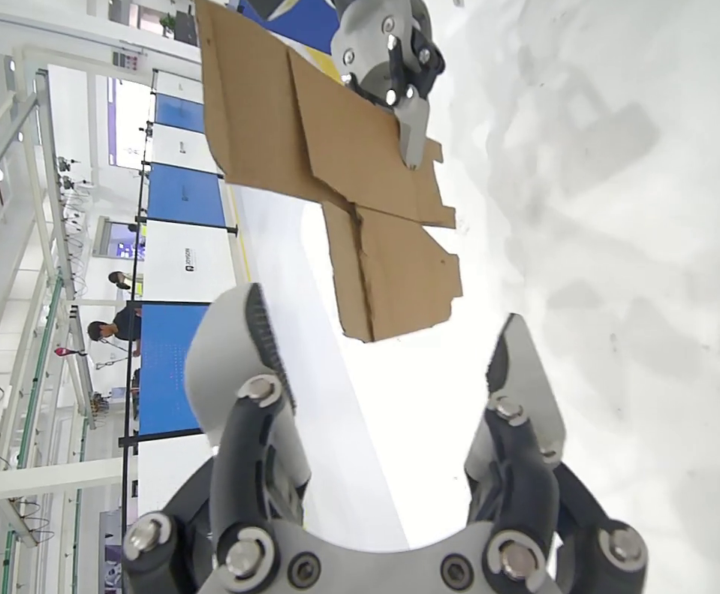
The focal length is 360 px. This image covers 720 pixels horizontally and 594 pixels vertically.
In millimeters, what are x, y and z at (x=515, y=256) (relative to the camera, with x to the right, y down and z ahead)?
(140, -37, 319)

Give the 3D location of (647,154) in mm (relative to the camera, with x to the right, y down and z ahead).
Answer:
(193, -97, 229)

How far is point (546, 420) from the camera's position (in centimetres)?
9.0

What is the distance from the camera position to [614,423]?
0.772 feet

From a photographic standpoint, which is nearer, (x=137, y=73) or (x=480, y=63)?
(x=480, y=63)

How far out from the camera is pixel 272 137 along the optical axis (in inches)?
6.64

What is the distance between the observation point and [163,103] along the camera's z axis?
225.47 inches

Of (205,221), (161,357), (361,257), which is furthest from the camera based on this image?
(205,221)

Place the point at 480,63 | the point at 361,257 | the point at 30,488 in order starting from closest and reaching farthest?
the point at 361,257
the point at 480,63
the point at 30,488

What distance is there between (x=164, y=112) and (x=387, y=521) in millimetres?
6354

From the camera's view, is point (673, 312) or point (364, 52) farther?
point (364, 52)

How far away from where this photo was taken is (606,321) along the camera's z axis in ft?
0.807

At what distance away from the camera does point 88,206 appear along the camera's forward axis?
19.882 feet

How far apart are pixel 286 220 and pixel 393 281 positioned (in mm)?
2837

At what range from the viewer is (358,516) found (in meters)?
1.753

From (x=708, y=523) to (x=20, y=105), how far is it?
305.48 inches

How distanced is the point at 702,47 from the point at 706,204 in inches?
3.92

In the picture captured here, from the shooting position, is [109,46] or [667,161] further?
[109,46]

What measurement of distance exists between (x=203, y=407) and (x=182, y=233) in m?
4.614

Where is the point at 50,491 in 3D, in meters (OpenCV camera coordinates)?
(-2.187, 1.358, 2.410)

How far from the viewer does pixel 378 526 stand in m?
1.599

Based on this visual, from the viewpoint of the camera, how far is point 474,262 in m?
0.361

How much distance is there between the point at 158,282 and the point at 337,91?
393.0 centimetres
